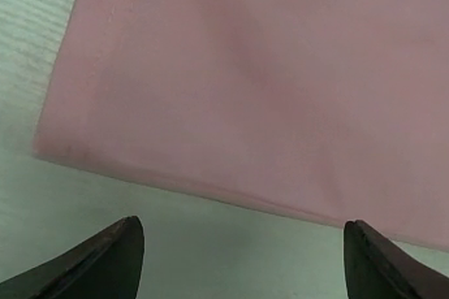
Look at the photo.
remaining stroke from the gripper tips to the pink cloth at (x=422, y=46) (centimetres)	11
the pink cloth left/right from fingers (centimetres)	8 to the right
